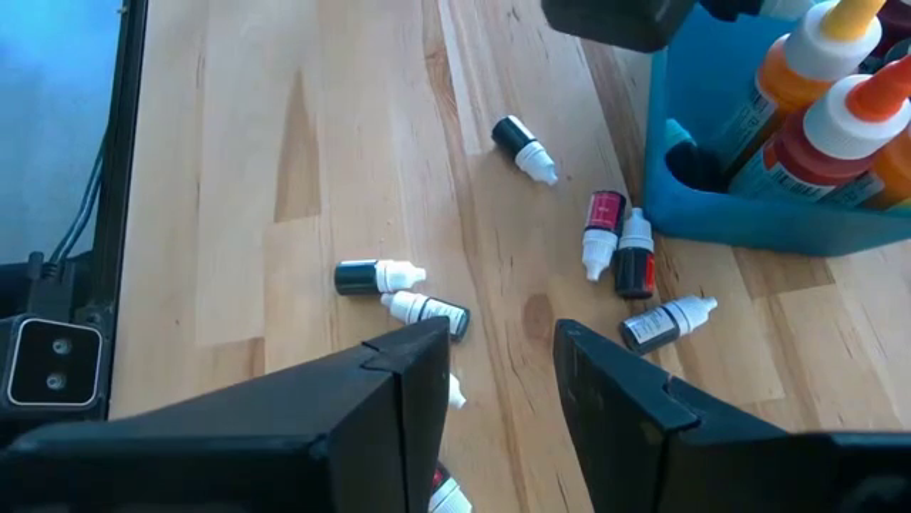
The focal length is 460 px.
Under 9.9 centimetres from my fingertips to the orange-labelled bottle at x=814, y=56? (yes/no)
No
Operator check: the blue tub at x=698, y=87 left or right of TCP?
right
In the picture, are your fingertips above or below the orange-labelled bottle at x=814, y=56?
Below
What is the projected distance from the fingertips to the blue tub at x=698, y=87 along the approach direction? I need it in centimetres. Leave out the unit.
20.4
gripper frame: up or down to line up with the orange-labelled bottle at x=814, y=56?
up
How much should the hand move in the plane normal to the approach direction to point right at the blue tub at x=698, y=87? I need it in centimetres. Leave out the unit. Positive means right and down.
13.2, -5.4
